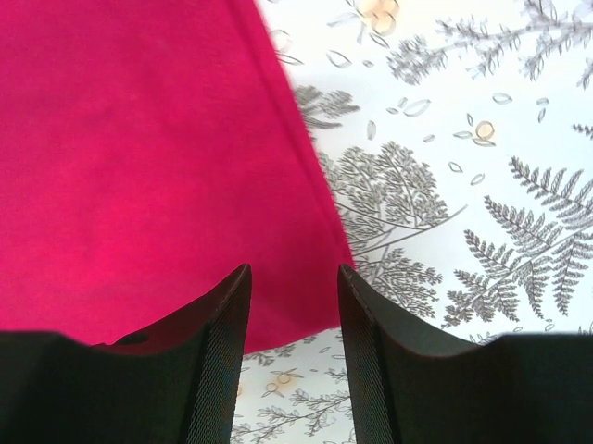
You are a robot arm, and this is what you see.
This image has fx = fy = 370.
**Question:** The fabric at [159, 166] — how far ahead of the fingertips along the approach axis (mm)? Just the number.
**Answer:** 38

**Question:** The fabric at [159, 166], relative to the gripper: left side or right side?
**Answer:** left

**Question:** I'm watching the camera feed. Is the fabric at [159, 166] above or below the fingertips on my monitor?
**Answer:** above

